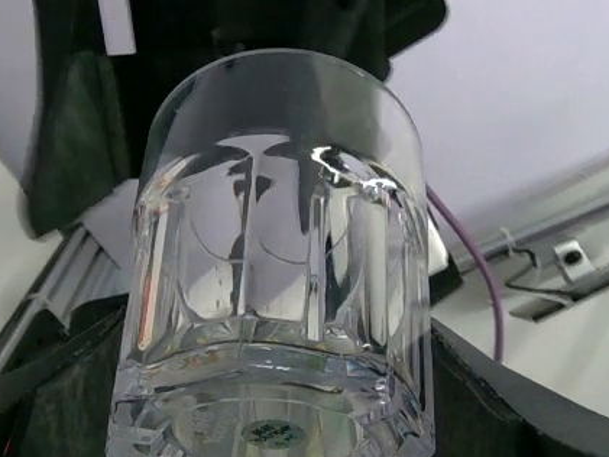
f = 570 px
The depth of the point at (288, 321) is 4 in.
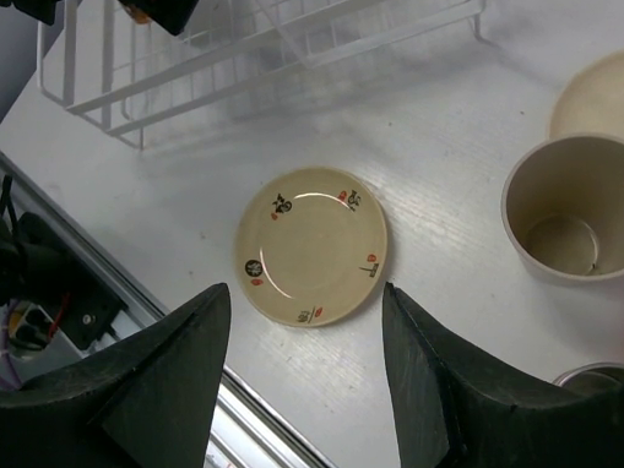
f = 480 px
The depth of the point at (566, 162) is 12 in.
